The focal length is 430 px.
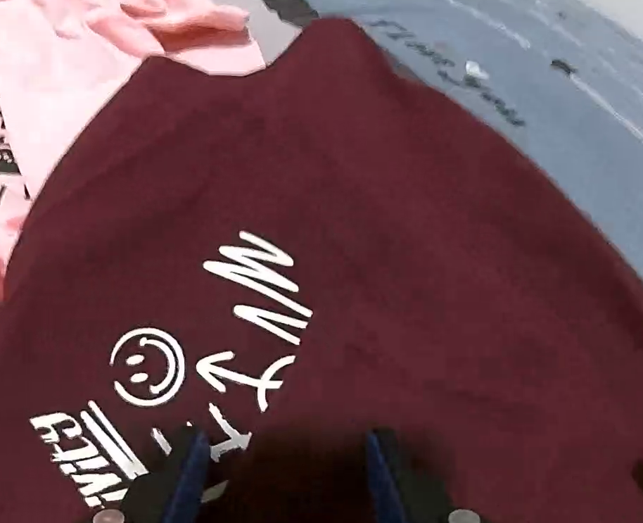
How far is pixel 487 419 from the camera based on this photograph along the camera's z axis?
0.124 metres

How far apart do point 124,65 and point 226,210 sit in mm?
192

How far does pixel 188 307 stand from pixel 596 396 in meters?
0.150

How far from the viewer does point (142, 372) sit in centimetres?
11.9

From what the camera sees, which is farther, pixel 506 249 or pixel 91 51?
pixel 91 51

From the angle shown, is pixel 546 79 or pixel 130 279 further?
pixel 546 79

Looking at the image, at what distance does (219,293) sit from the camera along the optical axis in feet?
0.454

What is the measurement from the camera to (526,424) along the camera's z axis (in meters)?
0.124

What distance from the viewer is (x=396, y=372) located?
0.428 feet

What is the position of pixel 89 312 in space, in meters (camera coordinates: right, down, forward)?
(-0.075, 0.015, 0.125)

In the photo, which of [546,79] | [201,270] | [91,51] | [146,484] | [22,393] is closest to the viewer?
[146,484]

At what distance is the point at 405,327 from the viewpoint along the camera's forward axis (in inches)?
5.54

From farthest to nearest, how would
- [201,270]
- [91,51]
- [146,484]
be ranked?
[91,51]
[201,270]
[146,484]

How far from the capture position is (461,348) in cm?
13.8

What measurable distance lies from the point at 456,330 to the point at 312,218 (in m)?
0.067

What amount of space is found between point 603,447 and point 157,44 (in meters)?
0.355

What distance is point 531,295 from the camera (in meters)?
0.156

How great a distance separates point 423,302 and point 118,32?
30.5 centimetres

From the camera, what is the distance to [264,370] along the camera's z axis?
0.126m

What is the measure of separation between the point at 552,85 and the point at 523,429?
40.2cm

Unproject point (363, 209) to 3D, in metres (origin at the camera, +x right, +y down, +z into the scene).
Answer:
(0.016, -0.020, 0.168)

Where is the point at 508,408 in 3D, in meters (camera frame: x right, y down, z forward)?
(0.062, 0.046, 0.126)

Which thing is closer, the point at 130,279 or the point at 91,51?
the point at 130,279
